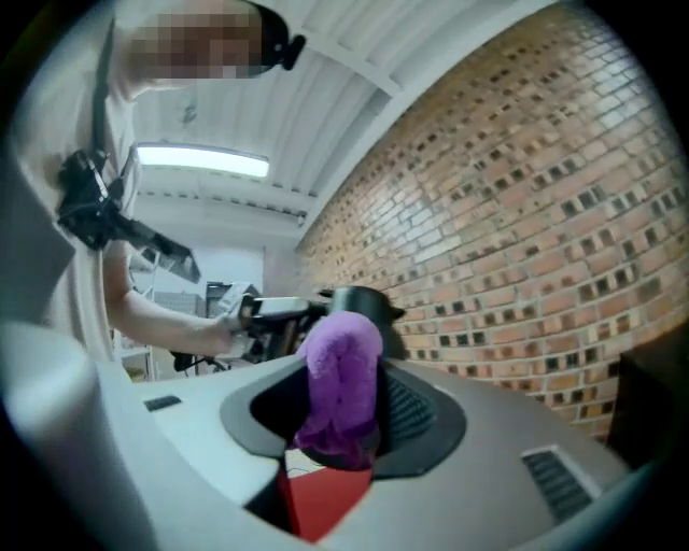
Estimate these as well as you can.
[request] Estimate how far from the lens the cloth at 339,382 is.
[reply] approximately 9 centimeters
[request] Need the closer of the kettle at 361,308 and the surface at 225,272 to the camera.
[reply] the kettle at 361,308
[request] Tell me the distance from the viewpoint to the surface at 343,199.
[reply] approximately 133 centimeters
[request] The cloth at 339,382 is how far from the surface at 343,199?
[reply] approximately 142 centimeters
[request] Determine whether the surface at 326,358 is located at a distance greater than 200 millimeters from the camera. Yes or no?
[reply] no
